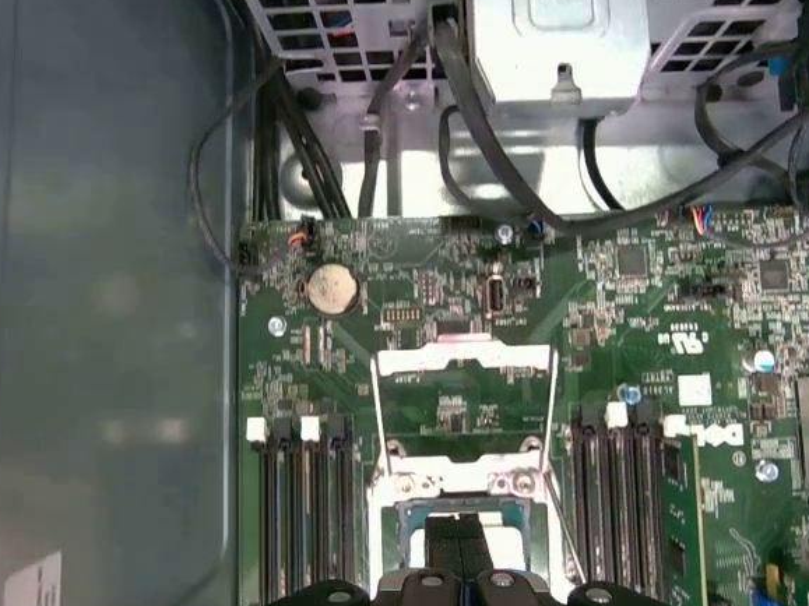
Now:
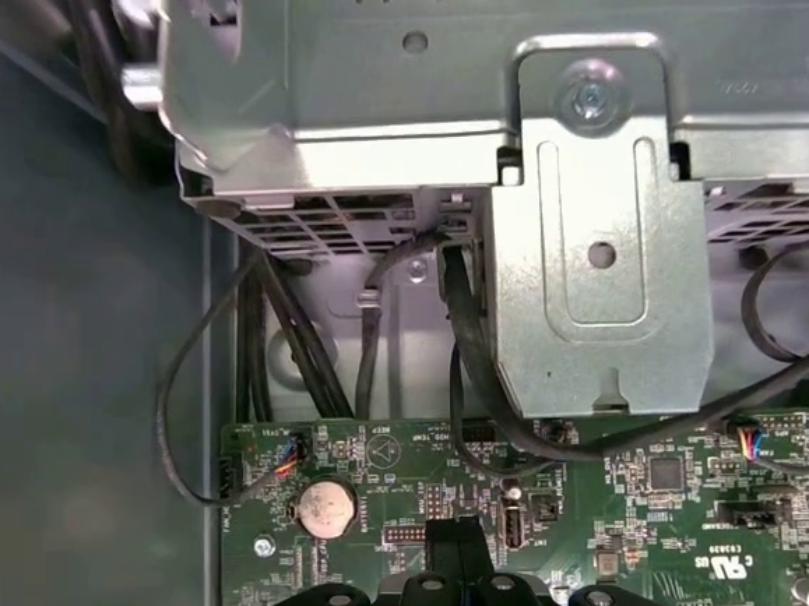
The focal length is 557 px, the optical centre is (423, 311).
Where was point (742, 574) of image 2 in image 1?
[699, 349]
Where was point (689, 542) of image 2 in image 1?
[652, 321]
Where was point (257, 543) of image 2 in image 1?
[271, 322]
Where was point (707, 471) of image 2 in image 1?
[668, 260]
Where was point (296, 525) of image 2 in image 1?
[305, 306]
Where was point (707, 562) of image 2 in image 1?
[668, 338]
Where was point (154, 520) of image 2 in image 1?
[185, 256]
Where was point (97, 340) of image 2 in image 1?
[146, 68]
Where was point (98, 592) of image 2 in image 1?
[144, 269]
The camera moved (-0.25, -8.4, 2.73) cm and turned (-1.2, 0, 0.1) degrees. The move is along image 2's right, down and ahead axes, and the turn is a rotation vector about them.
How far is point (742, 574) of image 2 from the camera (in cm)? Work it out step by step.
Match in image 1: (699, 349)
Lens distortion: small
Without the rotation = (699, 349) rotated by (1.2, 0, -0.1) degrees = (699, 337)
Parallax in y = 337 - 574 = -237 px
Pixels from centre = 337 - 311 = 26 px
Depth = (focal length · move down - pixels from centre · move ahead) / parallax = (557 · (-8.4) - 26 · 2.73) / (-237) = (-4678.8 - 70.98) / (-237) = -4749.78 / (-237) = 20.0 cm
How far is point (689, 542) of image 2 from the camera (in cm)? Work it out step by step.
Match in image 1: (652, 321)
Lens distortion: small
Without the rotation = (652, 321) rotated by (1.2, 0, -0.1) degrees = (652, 309)
Parallax in y = 309 - 542 = -233 px
Pixels from centre = 309 - 311 = -2 px
Depth = (focal length · move down - pixels from centre · move ahead) / parallax = (557 · (-8.4) - (-2) · 2.73) / (-233) = (-4678.8 - (-5.46)) / (-233) = -4673.34 / (-233) = 20.1 cm
